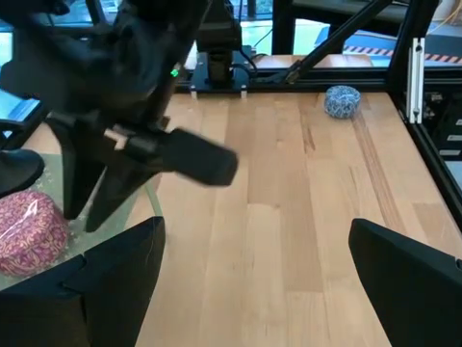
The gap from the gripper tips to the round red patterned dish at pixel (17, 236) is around 8 in.
